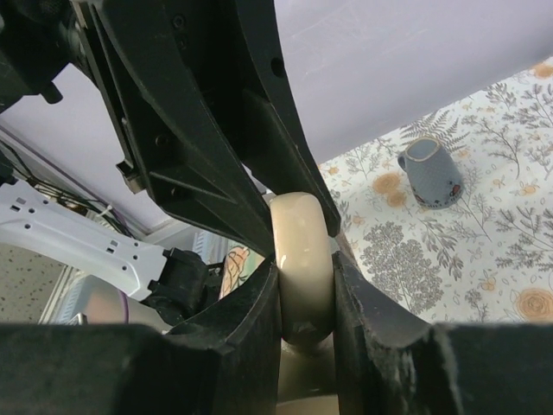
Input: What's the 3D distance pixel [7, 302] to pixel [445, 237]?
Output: ~89.8 in
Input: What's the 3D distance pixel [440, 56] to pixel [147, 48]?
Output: ~24.4 in
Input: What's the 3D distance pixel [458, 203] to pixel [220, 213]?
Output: ~16.4 in
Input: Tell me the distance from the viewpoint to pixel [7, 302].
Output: ~80.0 in
